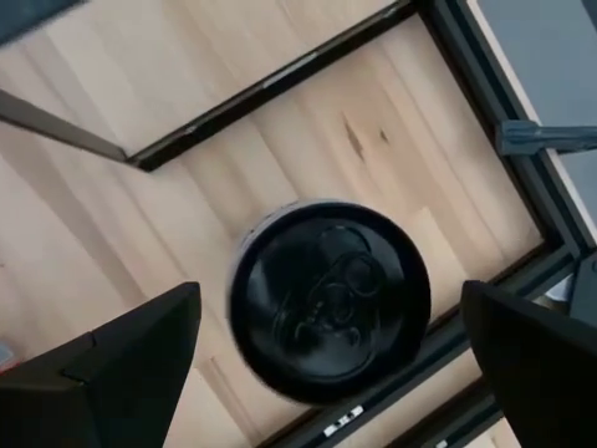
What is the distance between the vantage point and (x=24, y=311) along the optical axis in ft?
0.797

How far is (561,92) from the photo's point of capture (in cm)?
124.2

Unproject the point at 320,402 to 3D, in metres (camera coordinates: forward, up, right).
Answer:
(0.110, -0.049, 0.006)

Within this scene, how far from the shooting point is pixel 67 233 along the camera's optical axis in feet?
0.805

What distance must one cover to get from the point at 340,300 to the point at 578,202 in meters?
0.255

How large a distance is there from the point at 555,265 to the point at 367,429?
17.3 centimetres

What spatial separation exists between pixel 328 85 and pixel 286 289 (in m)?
0.194

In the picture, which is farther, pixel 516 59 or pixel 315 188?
pixel 516 59

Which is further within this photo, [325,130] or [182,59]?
[325,130]

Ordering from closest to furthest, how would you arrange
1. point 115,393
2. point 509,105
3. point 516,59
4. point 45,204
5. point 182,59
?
point 115,393, point 182,59, point 45,204, point 509,105, point 516,59

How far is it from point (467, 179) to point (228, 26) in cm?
18.8

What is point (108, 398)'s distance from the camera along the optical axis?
63mm

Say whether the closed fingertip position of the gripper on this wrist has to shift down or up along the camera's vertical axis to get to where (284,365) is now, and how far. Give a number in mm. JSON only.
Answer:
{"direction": "down", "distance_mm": 19}

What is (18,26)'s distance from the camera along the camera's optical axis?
73mm

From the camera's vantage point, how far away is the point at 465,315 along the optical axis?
4.17 inches

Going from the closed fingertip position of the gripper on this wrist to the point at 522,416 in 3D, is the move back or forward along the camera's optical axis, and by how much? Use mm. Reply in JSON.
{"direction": "back", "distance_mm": 27}

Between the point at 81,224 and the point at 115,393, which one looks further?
the point at 81,224

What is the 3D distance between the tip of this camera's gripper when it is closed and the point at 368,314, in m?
0.010

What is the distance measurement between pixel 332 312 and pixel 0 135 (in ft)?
0.785

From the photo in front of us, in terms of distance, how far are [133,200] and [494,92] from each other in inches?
9.58

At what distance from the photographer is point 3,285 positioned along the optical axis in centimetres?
24.1

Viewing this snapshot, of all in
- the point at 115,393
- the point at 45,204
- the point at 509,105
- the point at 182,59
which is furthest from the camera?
the point at 509,105

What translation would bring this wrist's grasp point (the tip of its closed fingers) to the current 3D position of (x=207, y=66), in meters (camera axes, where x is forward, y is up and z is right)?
(0.101, 0.101, -0.058)

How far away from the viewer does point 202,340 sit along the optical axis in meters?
0.260

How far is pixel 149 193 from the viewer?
0.252 m

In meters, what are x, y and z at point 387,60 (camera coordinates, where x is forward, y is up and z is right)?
(0.272, 0.111, 0.060)

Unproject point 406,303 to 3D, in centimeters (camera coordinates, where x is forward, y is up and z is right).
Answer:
(11.3, -2.2, 3.0)
